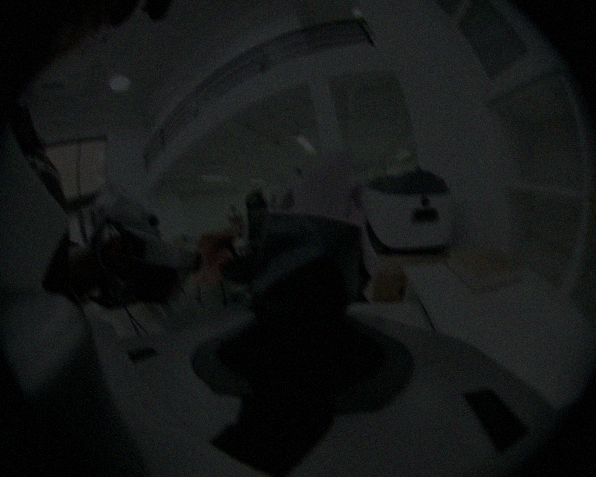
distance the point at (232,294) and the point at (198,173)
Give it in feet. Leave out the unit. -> 13.7
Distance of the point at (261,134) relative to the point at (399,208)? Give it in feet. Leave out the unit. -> 10.9
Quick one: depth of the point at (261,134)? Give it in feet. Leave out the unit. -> 8.9
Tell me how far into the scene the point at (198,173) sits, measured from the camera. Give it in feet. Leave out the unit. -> 12.1
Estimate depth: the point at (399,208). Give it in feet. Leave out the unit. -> 2.2
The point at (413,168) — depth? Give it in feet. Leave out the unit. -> 14.8
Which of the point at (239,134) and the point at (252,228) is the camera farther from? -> point at (239,134)
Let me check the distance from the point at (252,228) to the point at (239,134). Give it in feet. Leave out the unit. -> 7.1
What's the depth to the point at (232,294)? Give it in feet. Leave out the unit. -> 5.6
